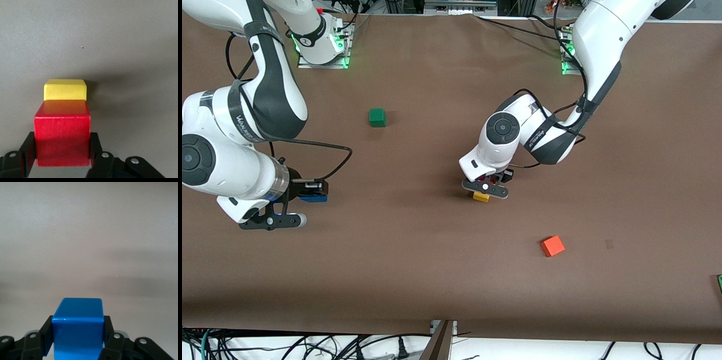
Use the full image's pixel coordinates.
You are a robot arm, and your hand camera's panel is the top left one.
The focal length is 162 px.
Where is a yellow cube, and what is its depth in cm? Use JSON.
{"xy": [65, 90], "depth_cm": 17.9}
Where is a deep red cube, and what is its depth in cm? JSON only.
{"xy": [62, 132], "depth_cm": 13.7}
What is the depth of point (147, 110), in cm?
23.6
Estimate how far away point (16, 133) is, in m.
0.24
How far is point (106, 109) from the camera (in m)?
0.23
